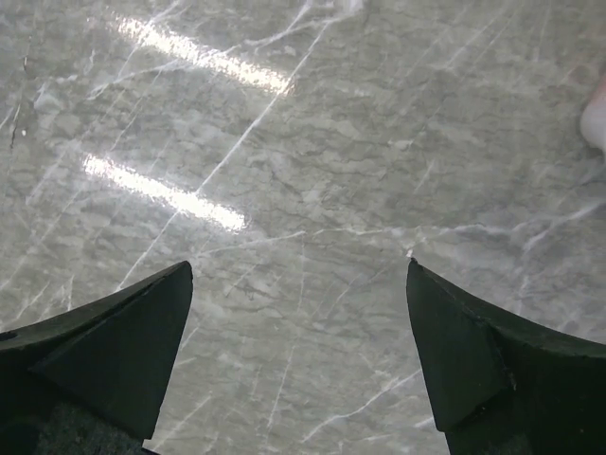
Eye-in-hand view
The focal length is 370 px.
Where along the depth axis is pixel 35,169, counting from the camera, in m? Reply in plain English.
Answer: The camera depth at pixel 35,169 is 0.311 m.
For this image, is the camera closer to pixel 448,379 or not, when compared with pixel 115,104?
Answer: Yes.
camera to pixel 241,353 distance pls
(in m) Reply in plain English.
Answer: Along the camera's viewing axis, pixel 241,353 is 0.327 m out.
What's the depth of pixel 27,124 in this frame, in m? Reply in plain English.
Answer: The z-distance from the camera to pixel 27,124 is 0.303 m.
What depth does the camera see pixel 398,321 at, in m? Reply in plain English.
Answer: The camera depth at pixel 398,321 is 0.304 m.
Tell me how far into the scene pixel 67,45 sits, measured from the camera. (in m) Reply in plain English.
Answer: The photo places pixel 67,45 at a depth of 0.286 m.
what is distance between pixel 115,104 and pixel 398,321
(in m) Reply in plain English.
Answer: The real-world distance between pixel 115,104 and pixel 398,321 is approximately 0.286 m.
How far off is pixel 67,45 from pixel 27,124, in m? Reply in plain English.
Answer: A string stretched from pixel 27,124 to pixel 67,45 would measure 0.074 m.
